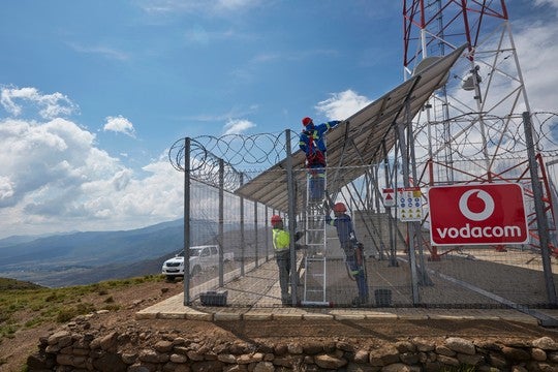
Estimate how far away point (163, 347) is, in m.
6.26
